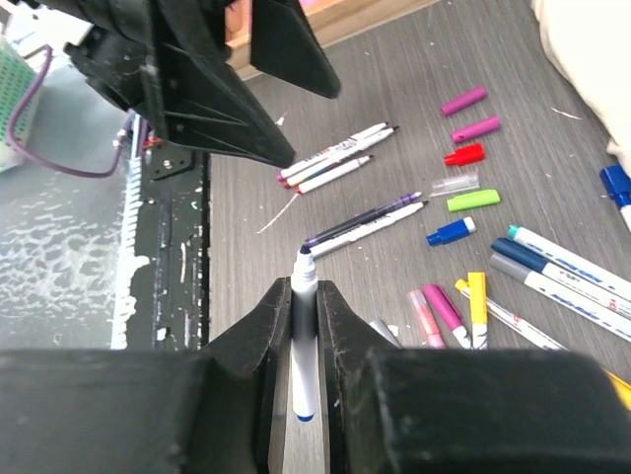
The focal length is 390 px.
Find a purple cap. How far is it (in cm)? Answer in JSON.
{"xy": [476, 94], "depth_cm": 36.5}
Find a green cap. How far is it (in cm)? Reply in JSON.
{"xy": [487, 197], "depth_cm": 32.8}
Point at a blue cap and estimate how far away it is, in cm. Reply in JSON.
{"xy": [505, 246], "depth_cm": 30.9}
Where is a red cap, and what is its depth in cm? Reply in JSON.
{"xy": [467, 155], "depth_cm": 34.7}
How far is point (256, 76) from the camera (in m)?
0.511
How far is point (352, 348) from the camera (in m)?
0.080
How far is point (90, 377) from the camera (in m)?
0.033
